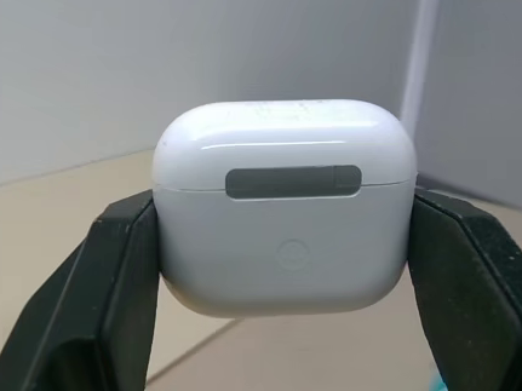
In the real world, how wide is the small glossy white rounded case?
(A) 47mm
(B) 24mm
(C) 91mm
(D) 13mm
A
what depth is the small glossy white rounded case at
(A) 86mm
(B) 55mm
A
